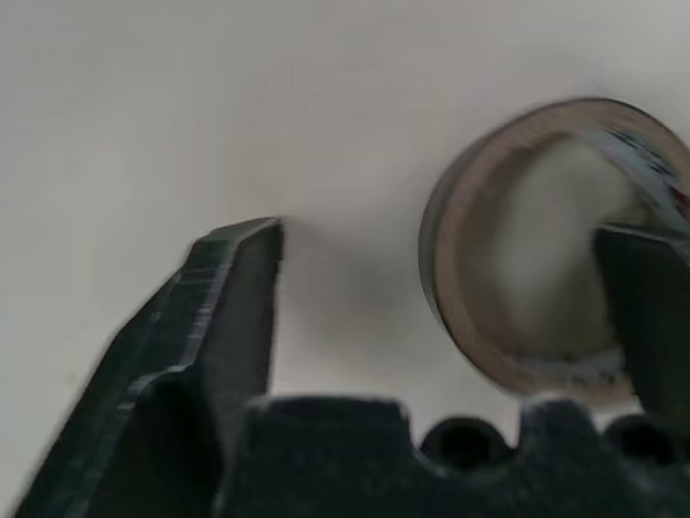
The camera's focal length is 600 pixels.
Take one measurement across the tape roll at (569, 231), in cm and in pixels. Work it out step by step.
True size ≈ 5.0 cm
Opposite edges: (482, 372), (643, 112)
Size in pixels = sqrt((643 - 482)^2 + (372 - 112)^2) = 306 px
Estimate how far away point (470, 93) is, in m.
0.10
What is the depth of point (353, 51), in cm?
10.4
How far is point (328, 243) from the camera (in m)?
0.10
